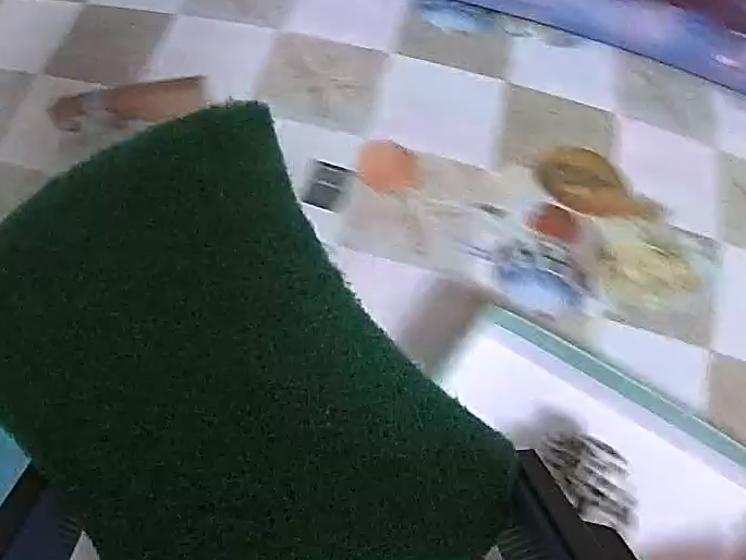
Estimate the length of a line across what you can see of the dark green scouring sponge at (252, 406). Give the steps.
Physical size ≈ 5.8 cm
Endpoints: (76, 525), (376, 324)
Apparent size = √((376 − 76)² + (525 − 324)²) = 361 px
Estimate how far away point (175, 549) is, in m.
0.09
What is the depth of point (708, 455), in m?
0.25
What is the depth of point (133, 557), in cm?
9.4
